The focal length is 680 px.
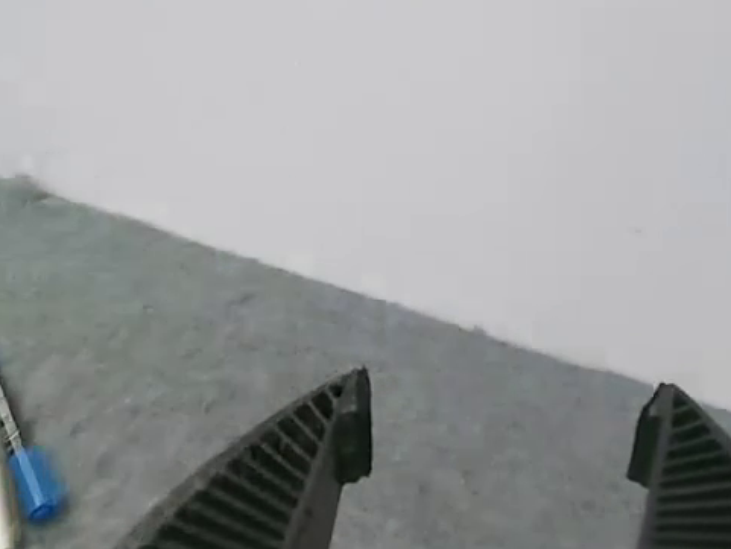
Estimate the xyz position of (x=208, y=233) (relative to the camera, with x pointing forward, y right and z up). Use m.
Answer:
(0.625, -0.139, 0.037)

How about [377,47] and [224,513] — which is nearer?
[224,513]

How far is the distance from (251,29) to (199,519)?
504 mm

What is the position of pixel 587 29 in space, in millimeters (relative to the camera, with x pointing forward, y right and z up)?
(461, 154, 170)

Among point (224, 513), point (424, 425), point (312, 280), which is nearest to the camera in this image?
point (224, 513)

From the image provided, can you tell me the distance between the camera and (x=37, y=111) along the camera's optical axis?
628 millimetres

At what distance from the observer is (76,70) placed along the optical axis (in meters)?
0.601

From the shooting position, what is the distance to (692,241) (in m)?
0.503

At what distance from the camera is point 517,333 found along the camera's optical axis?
22.69 inches

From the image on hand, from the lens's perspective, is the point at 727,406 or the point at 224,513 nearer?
the point at 224,513

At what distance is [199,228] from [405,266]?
0.189m

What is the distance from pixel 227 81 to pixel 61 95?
0.520 feet

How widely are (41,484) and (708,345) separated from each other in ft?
1.547

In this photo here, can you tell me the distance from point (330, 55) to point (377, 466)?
1.002 ft

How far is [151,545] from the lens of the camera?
0.087 meters

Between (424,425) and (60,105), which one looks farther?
(60,105)

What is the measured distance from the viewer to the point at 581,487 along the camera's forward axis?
440 mm

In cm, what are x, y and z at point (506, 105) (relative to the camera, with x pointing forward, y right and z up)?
(50.1, 10.5, 12.6)

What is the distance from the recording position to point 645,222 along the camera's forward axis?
0.507m

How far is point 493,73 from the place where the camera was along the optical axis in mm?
494

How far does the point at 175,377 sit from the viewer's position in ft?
1.514

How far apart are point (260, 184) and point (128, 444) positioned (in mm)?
259

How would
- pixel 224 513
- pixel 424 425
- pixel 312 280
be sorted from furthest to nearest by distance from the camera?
pixel 312 280 → pixel 424 425 → pixel 224 513
